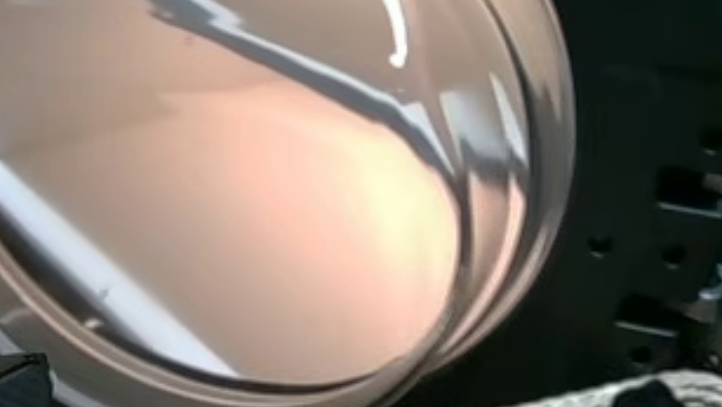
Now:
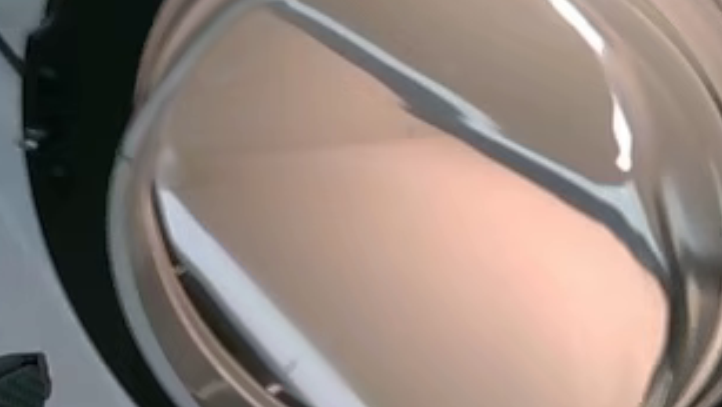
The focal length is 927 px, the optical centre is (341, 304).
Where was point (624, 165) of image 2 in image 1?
[402, 67]
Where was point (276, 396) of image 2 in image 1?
[94, 331]
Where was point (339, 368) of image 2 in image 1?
[155, 294]
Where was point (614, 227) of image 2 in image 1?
[398, 128]
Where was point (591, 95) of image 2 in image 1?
out of view
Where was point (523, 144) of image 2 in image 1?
[306, 51]
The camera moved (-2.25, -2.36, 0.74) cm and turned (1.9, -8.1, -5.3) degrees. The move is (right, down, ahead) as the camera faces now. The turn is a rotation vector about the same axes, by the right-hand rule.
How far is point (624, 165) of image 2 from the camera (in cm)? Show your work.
Same point in image 1: (402, 67)
Lens distortion: small
Without the rotation = (402, 67) rotated by (-1.9, 8.1, 5.3) degrees = (555, 108)
Disparity in x = 555 - 624 = -69 px
Pixels from centre = 555 - 341 = 214 px
Depth = (focal length * move right - pixels from centre * move ahead) / disparity = (927 * (-2.25) - 214 * 0.74) / (-69) = (-2085.75 - 158.36) / (-69) = -2244.11 / (-69) = 32.5 cm
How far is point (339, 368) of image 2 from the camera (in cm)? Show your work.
Same point in image 1: (155, 294)
Lens distortion: small
Without the rotation = (155, 294) rotated by (-1.9, 8.1, 5.3) degrees = (289, 314)
Disparity in y = 314 - 368 = -54 px
Pixels from centre = 314 - 304 = 10 px
Depth = (focal length * move down - pixels from centre * move ahead) / disparity = (927 * (-2.36) - 10 * 0.74) / (-54) = (-2187.72 - 7.4) / (-54) = -2195.12 / (-54) = 40.7 cm
